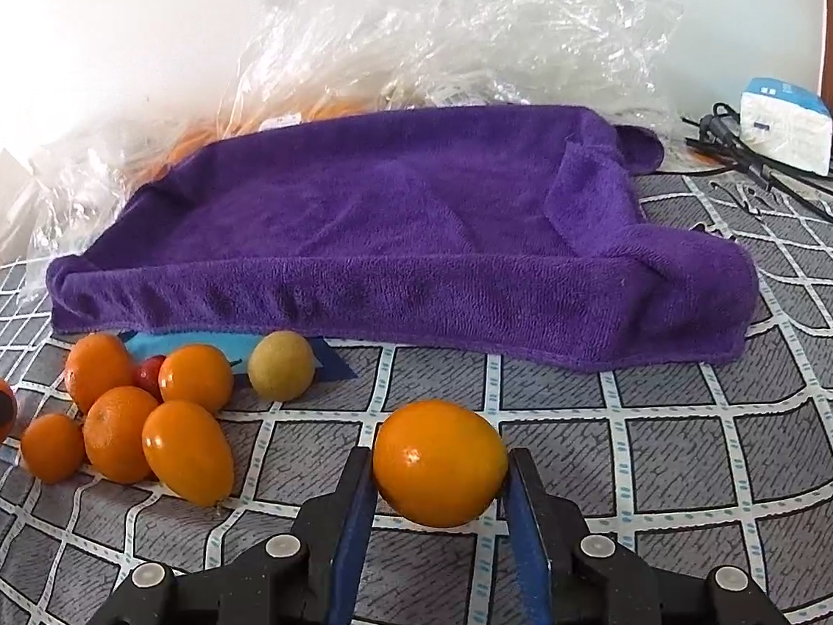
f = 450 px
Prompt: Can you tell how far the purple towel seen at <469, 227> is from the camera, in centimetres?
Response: The distance from the camera to the purple towel seen at <469, 227> is 23.2 centimetres.

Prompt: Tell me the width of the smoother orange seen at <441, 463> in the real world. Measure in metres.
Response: Edge to edge, the smoother orange seen at <441, 463> spans 0.032 metres.

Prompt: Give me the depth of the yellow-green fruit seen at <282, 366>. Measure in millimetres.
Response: The z-distance from the camera to the yellow-green fruit seen at <282, 366> is 163 millimetres.

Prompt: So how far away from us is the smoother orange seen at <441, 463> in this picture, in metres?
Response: Looking through the camera, the smoother orange seen at <441, 463> is about 0.098 metres away.

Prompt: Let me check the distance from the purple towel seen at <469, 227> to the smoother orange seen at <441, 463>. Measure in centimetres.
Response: A string stretched from the purple towel seen at <469, 227> to the smoother orange seen at <441, 463> would measure 16.2 centimetres.

